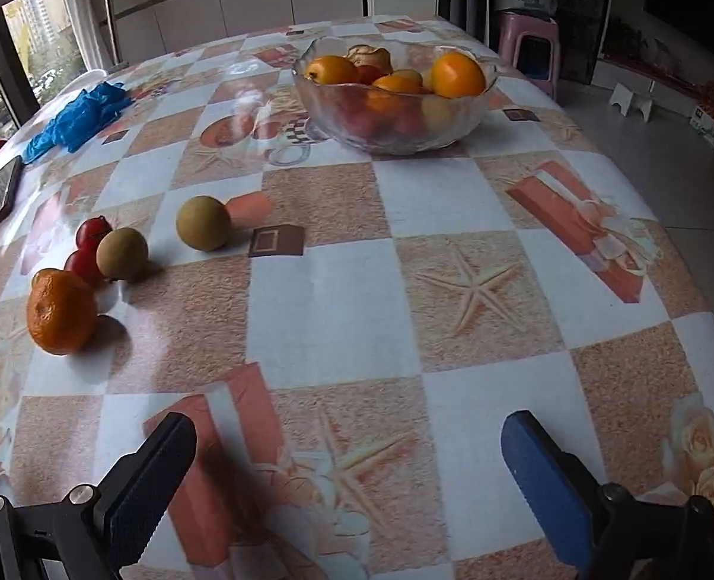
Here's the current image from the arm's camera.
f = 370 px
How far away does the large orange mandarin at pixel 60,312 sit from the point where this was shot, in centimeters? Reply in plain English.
The z-distance from the camera to the large orange mandarin at pixel 60,312 is 11.6 centimeters.
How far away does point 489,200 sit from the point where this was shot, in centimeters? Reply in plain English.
The z-distance from the camera to point 489,200 is 18.1 centimeters.
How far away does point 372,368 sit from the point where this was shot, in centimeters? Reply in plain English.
The z-distance from the camera to point 372,368 is 12.8 centimeters.
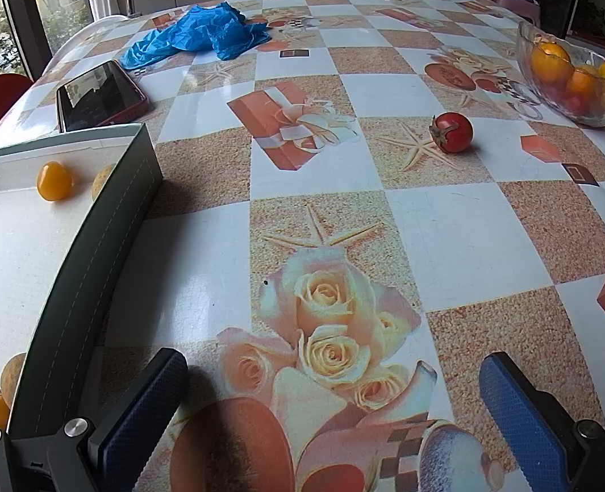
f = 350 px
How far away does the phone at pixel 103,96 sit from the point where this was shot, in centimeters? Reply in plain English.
The z-distance from the camera to the phone at pixel 103,96 is 24.5 centimeters.
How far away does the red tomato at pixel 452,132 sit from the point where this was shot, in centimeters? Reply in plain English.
The z-distance from the camera to the red tomato at pixel 452,132 is 16.7 centimeters.
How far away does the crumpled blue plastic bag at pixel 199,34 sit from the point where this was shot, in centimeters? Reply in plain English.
The z-distance from the camera to the crumpled blue plastic bag at pixel 199,34 is 28.3 centimeters.
